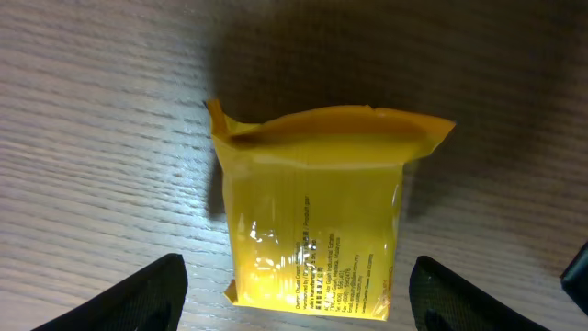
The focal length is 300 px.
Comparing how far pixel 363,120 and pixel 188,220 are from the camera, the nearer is pixel 363,120.
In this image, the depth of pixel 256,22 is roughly 0.084 metres.
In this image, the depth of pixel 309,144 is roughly 0.077 metres.
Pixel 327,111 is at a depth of 0.075 metres.
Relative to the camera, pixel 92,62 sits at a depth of 0.091 metres.
